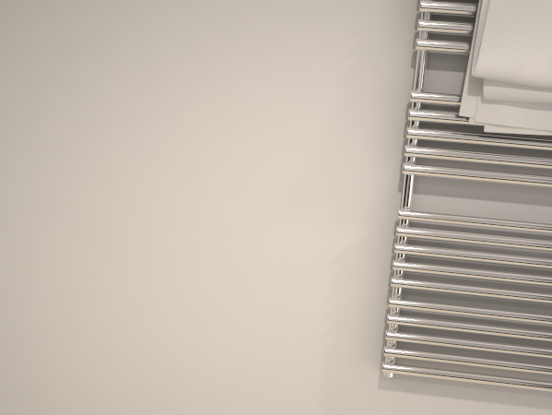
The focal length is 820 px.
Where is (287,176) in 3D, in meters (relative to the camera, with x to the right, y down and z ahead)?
(0.02, -0.06, 1.61)

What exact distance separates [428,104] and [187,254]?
0.57m

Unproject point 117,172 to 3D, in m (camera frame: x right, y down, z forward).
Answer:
(-0.32, -0.07, 1.65)

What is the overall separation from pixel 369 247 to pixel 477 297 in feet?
0.77

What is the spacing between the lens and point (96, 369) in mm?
1781

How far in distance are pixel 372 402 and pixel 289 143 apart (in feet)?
1.87

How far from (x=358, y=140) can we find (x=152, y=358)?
25.2 inches

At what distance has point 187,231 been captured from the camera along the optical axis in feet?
5.47

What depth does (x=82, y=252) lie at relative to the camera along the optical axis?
170 cm

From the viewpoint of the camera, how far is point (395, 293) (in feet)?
5.36

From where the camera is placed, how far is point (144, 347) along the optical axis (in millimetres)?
1754

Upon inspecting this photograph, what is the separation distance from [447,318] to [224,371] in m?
0.47

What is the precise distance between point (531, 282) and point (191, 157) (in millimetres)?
697

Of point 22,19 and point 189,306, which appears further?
point 189,306

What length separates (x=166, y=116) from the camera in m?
1.60

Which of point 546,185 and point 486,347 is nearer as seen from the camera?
point 546,185

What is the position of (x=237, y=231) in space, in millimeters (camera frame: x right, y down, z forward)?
(-78, 46, 1656)

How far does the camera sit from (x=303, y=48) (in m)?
1.53

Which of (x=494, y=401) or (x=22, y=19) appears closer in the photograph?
(x=22, y=19)

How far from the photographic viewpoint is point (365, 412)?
1.74 m

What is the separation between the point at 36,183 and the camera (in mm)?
1669
